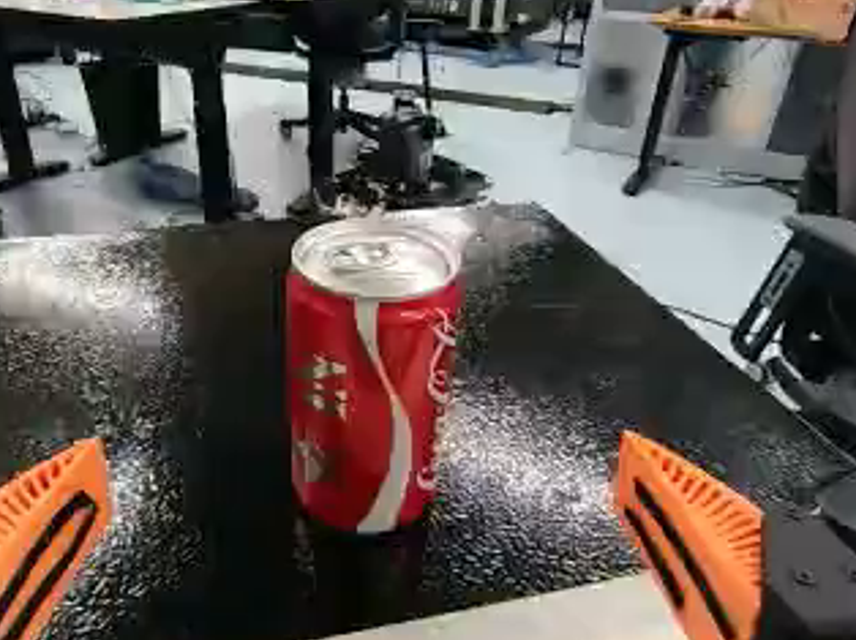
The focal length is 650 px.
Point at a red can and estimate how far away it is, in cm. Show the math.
Pixel: (353, 409)
Opposite edges: (287, 374), (448, 374)
Apparent size = 448 - 287 = 161 px
Actual size ~ 5.2 cm
Distance = focal length * actual size / apparent size = 650 * 5.2 / 161 = 21.0 cm
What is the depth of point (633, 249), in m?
2.404
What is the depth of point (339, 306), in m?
0.188
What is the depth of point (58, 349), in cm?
33.3
